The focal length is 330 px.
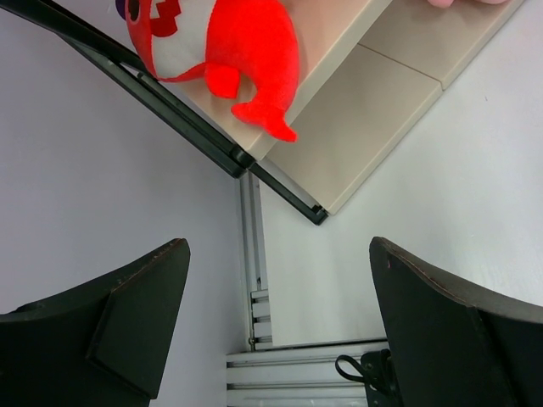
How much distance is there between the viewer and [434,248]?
1.341 feet

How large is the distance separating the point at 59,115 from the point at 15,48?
0.076 meters

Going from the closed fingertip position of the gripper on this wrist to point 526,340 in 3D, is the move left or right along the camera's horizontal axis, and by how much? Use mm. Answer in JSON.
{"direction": "right", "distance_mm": 40}

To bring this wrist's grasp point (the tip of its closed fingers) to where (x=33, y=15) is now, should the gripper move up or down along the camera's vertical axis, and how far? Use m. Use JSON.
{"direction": "up", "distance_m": 0.125}

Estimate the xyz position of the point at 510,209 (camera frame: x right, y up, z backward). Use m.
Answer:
(0.272, -0.006, -0.380)

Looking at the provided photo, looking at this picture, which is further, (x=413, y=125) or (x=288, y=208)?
(x=288, y=208)

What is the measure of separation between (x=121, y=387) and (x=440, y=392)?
8.4 centimetres

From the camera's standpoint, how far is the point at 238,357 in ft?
1.641

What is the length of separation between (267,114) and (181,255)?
0.536 feet

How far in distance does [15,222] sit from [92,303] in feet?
1.011

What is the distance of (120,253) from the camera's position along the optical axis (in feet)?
1.304

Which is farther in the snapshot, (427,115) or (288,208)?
(288,208)

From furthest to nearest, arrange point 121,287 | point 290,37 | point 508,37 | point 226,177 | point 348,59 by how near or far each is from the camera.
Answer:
point 226,177, point 348,59, point 508,37, point 290,37, point 121,287

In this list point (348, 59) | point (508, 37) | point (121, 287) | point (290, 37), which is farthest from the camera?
point (348, 59)

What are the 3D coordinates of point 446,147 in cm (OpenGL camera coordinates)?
(22.6, 7.4, -43.5)

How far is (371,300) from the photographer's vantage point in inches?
16.87

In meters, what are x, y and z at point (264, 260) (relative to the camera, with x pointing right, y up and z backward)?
(-0.019, -0.092, -0.540)

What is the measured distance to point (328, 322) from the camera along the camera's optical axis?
17.63 inches

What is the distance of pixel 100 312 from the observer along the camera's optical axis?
7.7 centimetres

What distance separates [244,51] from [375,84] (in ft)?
0.928

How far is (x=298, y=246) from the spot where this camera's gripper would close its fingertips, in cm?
35.8

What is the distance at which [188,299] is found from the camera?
1.553 ft

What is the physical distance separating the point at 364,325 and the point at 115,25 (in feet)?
1.810

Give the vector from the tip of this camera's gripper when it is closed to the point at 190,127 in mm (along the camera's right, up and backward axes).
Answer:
(-79, 90, -155)

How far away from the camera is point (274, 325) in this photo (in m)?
0.486

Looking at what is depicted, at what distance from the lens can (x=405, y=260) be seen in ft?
0.359

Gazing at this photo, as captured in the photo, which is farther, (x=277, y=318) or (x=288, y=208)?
(x=288, y=208)
